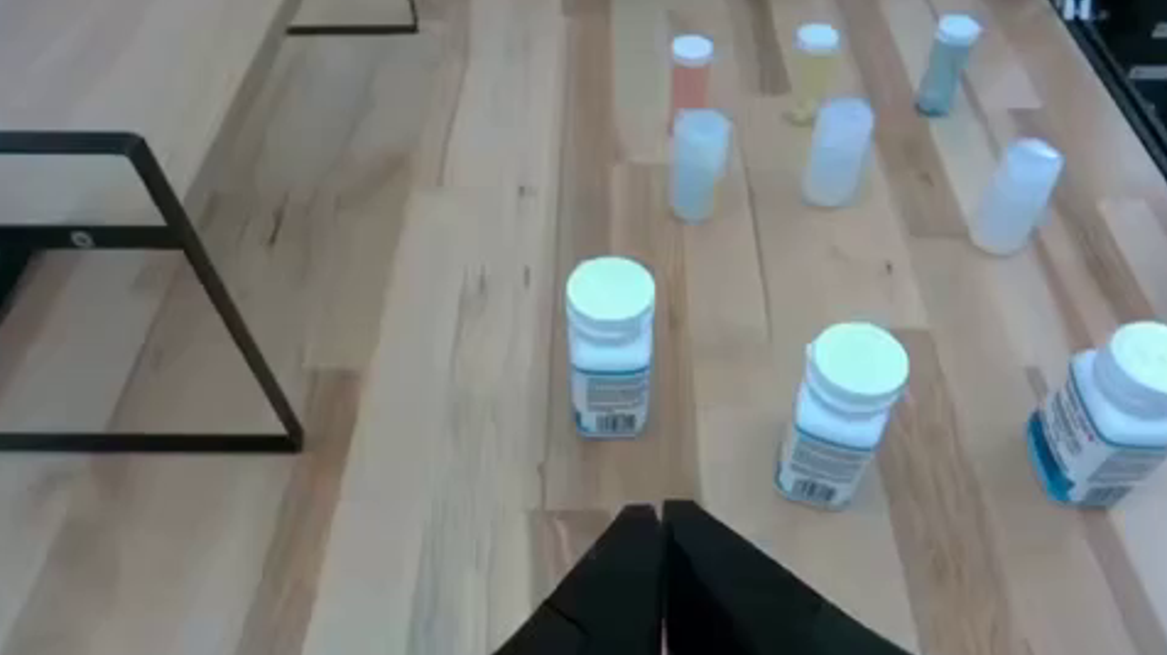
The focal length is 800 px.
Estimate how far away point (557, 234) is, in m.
0.494
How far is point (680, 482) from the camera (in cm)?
38.8
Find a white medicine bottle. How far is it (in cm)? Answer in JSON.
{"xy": [611, 290], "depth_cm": 34.8}
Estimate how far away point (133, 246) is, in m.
0.290
